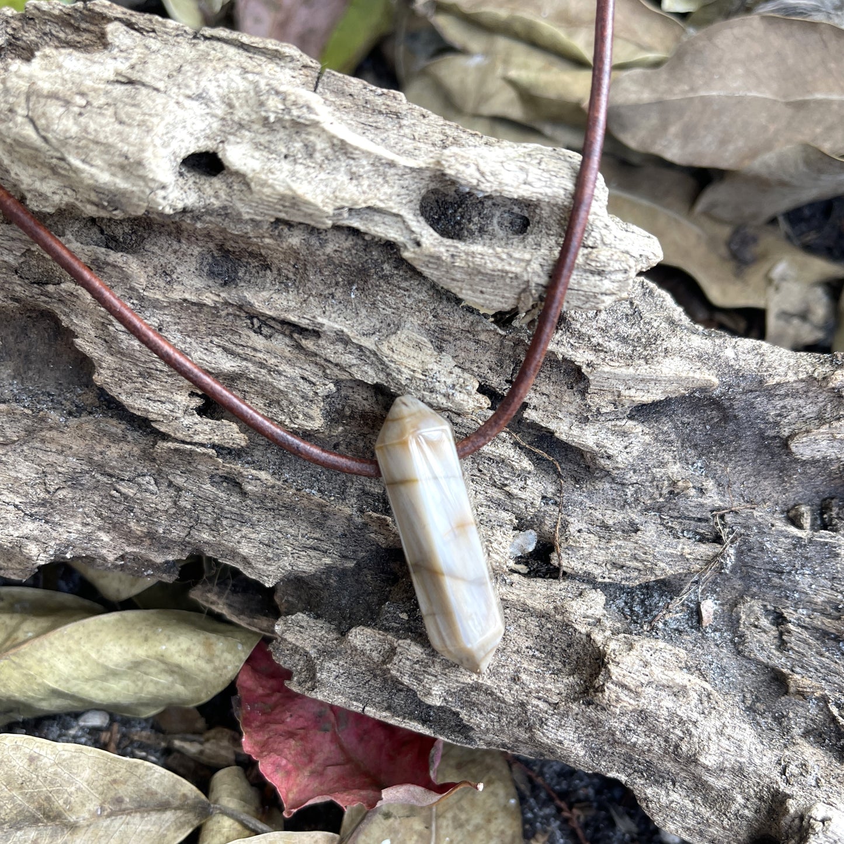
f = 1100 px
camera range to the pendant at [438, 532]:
5.6 inches
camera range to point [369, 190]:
5.2 inches
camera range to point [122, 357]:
5.6 inches
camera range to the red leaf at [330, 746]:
6.3 inches
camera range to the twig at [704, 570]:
5.9 inches
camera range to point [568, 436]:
5.7 inches
